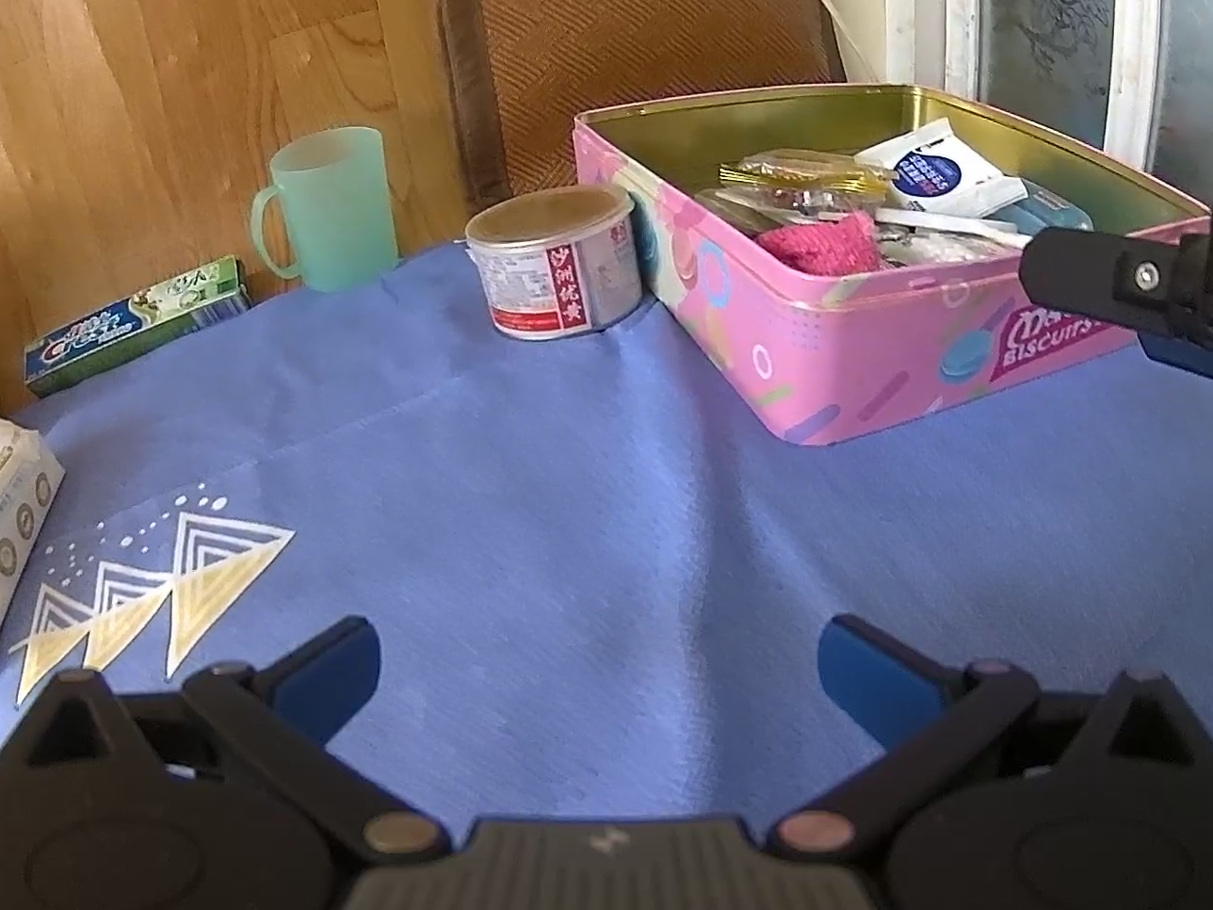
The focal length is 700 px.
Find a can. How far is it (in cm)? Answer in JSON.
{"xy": [557, 255], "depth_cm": 31.1}
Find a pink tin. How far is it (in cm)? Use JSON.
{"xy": [829, 362], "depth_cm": 23.0}
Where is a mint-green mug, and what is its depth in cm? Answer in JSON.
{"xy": [327, 187], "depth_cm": 39.8}
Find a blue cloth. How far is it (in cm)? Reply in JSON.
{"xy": [599, 578], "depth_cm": 21.8}
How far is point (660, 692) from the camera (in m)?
0.184
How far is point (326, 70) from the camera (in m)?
0.438
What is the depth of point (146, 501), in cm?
27.6
